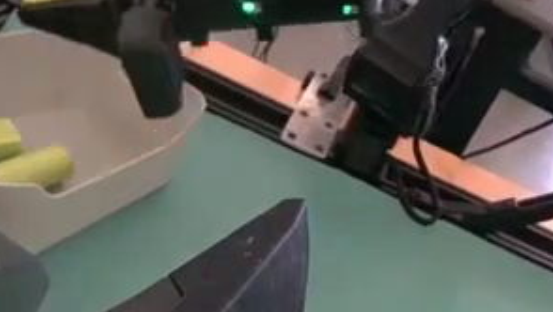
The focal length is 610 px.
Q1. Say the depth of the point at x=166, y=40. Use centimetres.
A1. 33.2 centimetres.

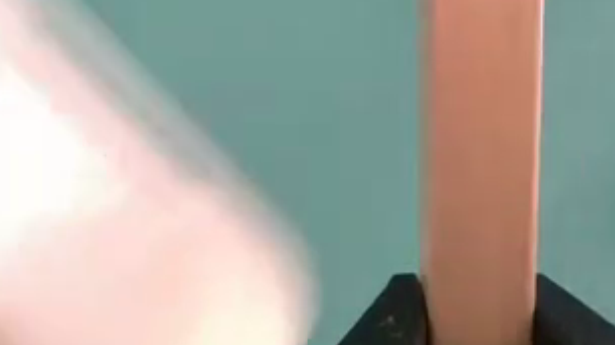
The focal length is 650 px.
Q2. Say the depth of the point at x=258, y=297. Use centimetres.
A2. 23.7 centimetres.

